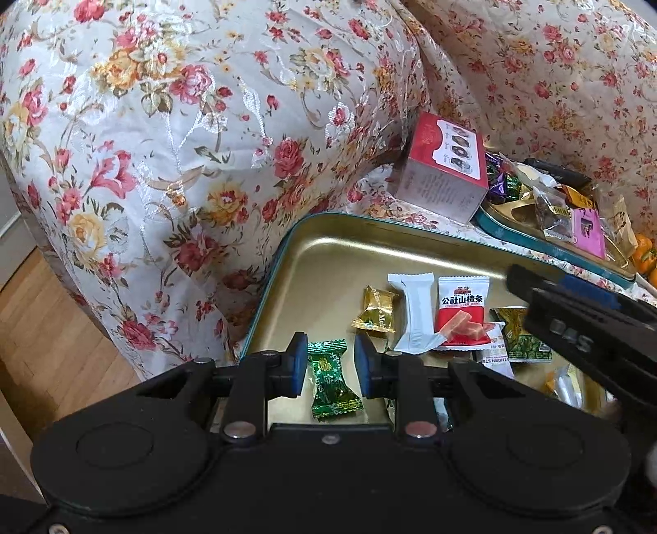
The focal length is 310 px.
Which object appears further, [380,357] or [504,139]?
[504,139]

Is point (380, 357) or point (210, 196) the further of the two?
point (210, 196)

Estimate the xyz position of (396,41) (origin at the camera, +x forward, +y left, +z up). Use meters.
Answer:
(0.269, -0.072, 0.253)

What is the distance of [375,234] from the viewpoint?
0.29 m

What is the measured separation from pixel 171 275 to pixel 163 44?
0.431 ft

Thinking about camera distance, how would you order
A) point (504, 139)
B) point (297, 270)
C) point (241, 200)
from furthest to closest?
1. point (504, 139)
2. point (297, 270)
3. point (241, 200)

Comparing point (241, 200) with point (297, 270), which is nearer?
point (241, 200)

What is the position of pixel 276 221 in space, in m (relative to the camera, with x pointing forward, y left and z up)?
(0.208, 0.038, 0.032)

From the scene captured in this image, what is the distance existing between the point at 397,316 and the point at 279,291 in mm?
100

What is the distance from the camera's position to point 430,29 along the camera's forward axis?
0.31 metres

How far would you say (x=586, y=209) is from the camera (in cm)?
30.8

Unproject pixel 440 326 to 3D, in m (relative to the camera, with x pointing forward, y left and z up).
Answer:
(0.242, -0.091, -0.049)

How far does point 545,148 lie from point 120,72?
559 mm

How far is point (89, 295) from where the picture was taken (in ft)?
0.44

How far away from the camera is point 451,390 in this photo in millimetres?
86

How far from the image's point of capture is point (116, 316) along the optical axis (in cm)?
13.7

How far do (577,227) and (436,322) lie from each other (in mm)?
261

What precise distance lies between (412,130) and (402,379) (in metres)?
0.37

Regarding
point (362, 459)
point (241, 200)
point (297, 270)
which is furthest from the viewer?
point (297, 270)

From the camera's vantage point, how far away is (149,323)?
0.14 m

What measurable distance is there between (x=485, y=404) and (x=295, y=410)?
0.515ft

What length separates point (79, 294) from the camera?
0.25 m

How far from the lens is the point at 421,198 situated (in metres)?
0.34
